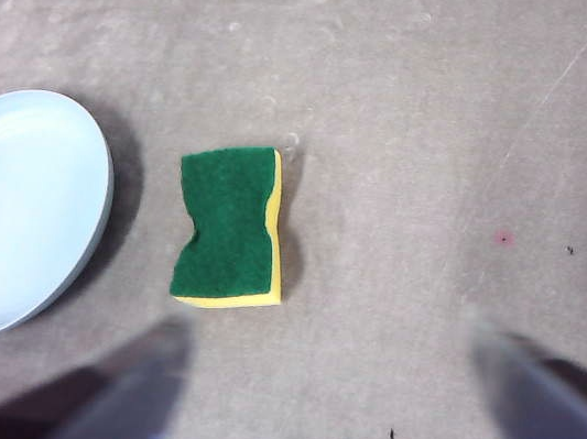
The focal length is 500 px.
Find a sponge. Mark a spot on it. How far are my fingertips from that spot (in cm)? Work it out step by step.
Where the fingertips would meet: pixel (332, 319), depth ≈ 13.4 cm
Sponge: pixel (229, 227), depth ≈ 31.0 cm
Forward = object depth − fingertip depth = 31.0 − 13.4 = 17.6 cm
Right of the fingertips ≈ -6.4 cm
Down from the fingertips ≈ -2.4 cm
Straight-line distance = √(forward² + right² + down²) = √(17.6² + (-6.4)² + (-2.4)²) = 18.9 cm
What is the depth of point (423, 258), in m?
0.312
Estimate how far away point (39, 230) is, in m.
0.378
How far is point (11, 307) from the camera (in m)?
0.359
